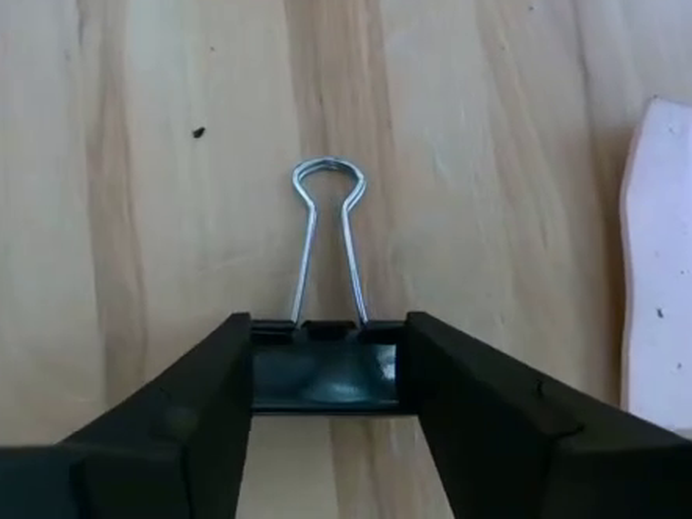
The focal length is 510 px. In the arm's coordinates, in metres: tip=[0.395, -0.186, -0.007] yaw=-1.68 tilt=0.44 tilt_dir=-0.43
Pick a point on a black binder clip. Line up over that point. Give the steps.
Black binder clip: at (324, 373)
Going straight down, the gripper lands at: (324, 330)
Offset right in the picture ≈ -0.002 m
Offset up in the picture ≈ -0.007 m
Picture right, in the arm's axes = (cos(yaw), sin(yaw)) = (cos(-1.68), sin(-1.68)) = (-0.109, -0.994)
Picture up, in the arm's axes = (-sin(yaw), cos(yaw)) = (0.994, -0.109)
Move = offset right × picture right + offset up × picture up = -0.002 × (-0.109, -0.994) + (-0.007) × (0.994, -0.109) = (-0.007, 0.003) m
New position = tip + move = (0.395, -0.186) + (-0.007, 0.003) = (0.388, -0.183) m
Length of the move = √((-0.007)² + 0.003²) = 0.008 m
Already lined up (within 0.02 m)? 0.008 < 0.02, so yes
